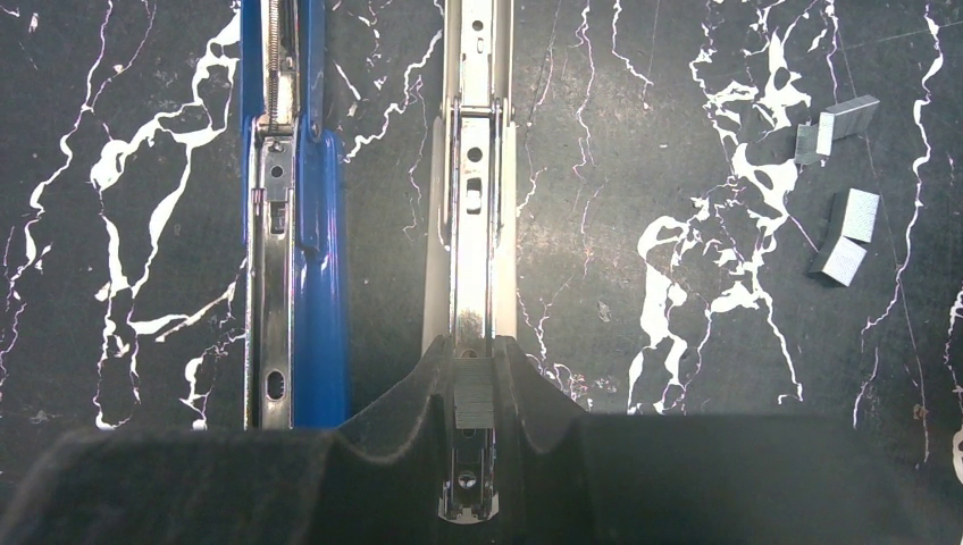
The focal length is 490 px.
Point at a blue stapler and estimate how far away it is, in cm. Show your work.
Pixel: (295, 343)
Edges: (245, 214), (341, 213)
Apparent span = √((341 - 245)² + (214 - 213)²) = 96 px
Actual span ≈ 3.3 cm
Depth = focal length × actual span / apparent span = 490 × 3.3 / 96 = 16.8 cm
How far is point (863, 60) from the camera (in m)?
0.201
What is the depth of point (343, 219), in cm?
18.9
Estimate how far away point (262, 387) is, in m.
0.159
